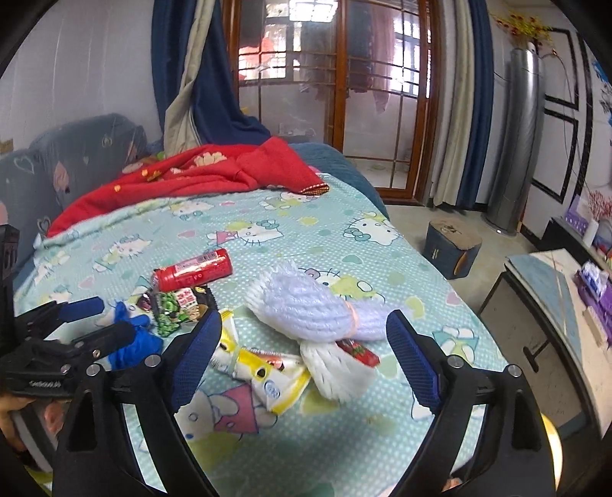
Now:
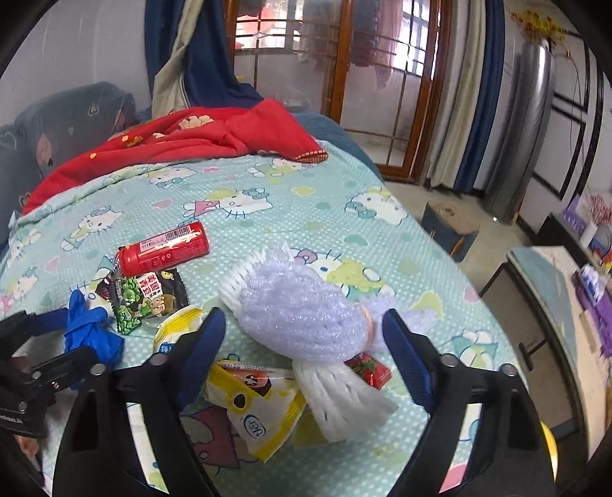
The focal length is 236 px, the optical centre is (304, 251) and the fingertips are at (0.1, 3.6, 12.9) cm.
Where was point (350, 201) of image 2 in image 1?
[348, 227]
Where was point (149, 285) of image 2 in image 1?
[186, 297]
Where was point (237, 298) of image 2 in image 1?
[259, 299]
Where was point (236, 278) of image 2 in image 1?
[258, 289]
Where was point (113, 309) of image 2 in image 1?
[154, 317]
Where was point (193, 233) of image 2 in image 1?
[219, 257]
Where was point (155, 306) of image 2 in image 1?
[191, 313]
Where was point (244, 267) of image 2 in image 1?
[263, 280]
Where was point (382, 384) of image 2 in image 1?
[371, 365]
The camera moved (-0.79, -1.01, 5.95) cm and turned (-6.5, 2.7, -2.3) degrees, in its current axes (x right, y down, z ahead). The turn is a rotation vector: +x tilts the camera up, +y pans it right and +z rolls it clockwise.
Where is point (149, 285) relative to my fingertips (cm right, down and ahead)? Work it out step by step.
Same point in image 1: (186, 297)
Lens distortion: too large to triangulate
Estimated depth ≈ 17.3 cm
Right of the camera ≈ -13.6 cm
Down from the camera ≈ 3.0 cm
From the fingertips = (right, down, depth) − fingertips = (-13.6, 3.0, 17.3) − (0.1, 3.6, 12.9) = (-13.7, -0.6, 4.4) cm
Between the fingers? no
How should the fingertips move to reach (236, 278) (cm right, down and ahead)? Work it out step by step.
Same point in image 1: (258, 289)
Lens distortion: small
With the camera's turn undone = (258, 289) rotated by (6.5, -2.7, 2.3) degrees = (246, 260)
Shift in y = 260 − 278 = -18 px
Pixels from centre = 260 − 251 = 9 px
Depth = (focal length × move down − pixels from centre × move ahead) / shift = (236 × (-1.01) − 9 × 5.95) / (-18) = (-238.36 − 53.55) / (-18) = -291.91 / (-18) = 16.2 cm
Right of the camera ≈ -4.8 cm
Down from the camera ≈ 2.0 cm
From the fingertips = (right, down, depth) − fingertips = (-4.8, 2.0, 16.2) − (0.1, 3.6, 12.9) = (-4.9, -1.6, 3.3) cm
Between the fingers? no
